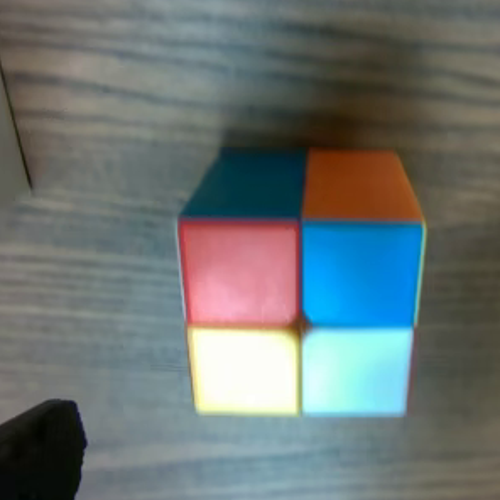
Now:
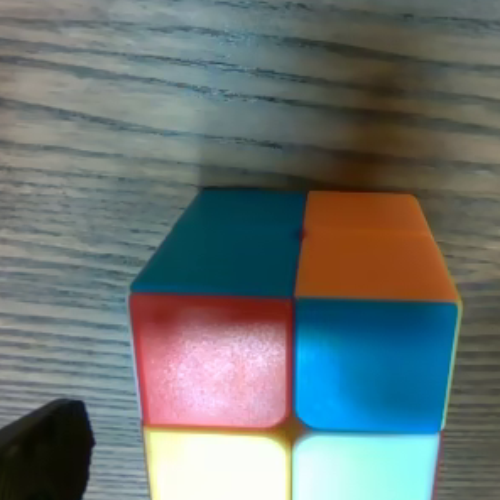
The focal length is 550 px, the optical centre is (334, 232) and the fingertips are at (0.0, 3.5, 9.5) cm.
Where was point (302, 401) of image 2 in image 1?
[308, 303]
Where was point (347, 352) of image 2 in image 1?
[341, 263]
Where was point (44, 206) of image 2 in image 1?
[91, 168]
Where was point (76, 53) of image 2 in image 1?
[118, 40]
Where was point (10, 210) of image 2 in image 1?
[64, 171]
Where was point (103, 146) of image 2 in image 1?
[140, 116]
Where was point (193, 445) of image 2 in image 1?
[225, 339]
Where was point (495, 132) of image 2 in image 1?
[461, 100]
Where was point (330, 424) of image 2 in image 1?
[329, 320]
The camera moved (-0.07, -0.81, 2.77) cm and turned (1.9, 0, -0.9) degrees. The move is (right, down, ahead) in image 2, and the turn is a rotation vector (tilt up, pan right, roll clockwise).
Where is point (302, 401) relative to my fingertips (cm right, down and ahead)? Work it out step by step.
Match in image 1: (308, 303)
Lens distortion: small
Without the rotation = (308, 303) rotated by (-1.9, 0, 0.9) degrees = (307, 321)
Parallax in y = 321 - 401 = -80 px
Pixels from centre = 321 - 232 = 89 px
Depth = (focal length * move down - pixels from centre * move ahead) / parallax = (550 * (-0.81) - 89 * 2.77) / (-80) = (-445.5 - 246.53) / (-80) = -692.03 / (-80) = 8.7 cm
Right of the camera = (x - centre x) * depth / focal length = (302 - 334) * 8.7 / 550 = -0.5 cm
Down from the camera = (y - centre y) * depth / focal length = (401 - 232) * 8.7 / 550 = 2.7 cm
Offset = (right, down, depth) - fingertips = (-0.5, 2.7, 8.7) - (0.0, 3.5, 9.5) = (-0.5, -0.8, -0.8) cm
Between the fingers? maybe
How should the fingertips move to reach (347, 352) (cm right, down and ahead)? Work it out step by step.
Match in image 1: (341, 263)
Lens distortion: small
Without the rotation = (341, 263) rotated by (-1.9, 0, 0.9) degrees = (340, 281)
Parallax in y = 281 - 352 = -71 px
Pixels from centre = 281 - 232 = 49 px
Depth = (focal length * move down - pixels from centre * move ahead) / parallax = (550 * (-0.81) - 49 * 2.77) / (-71) = (-445.5 - 135.73) / (-71) = -581.23 / (-71) = 8.2 cm
Right of the camera = (x - centre x) * depth / focal length = (347 - 334) * 8.2 / 550 = 0.2 cm
Down from the camera = (y - centre y) * depth / focal length = (352 - 232) * 8.2 / 550 = 1.8 cm
Offset = (right, down, depth) - fingertips = (0.2, 1.8, 8.2) - (0.0, 3.5, 9.5) = (0.2, -1.7, -1.3) cm
Between the fingers? no
